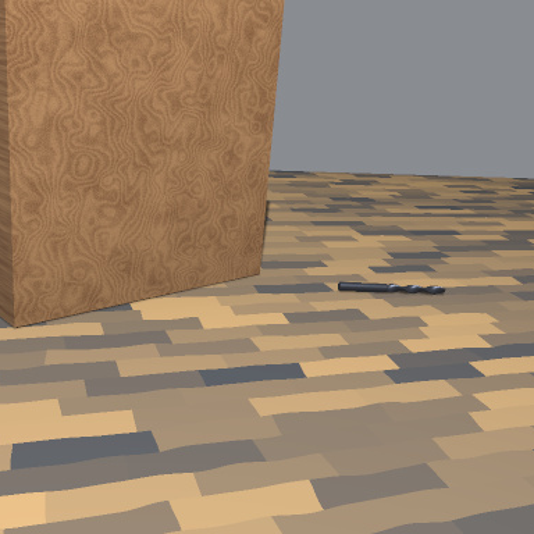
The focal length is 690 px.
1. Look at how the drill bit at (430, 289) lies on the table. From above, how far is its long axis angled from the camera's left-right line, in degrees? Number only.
7
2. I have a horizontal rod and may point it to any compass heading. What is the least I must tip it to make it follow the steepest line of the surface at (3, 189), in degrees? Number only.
90
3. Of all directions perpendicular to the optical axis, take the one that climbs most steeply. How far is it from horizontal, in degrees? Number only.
71
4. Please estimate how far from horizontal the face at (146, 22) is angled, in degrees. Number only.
90
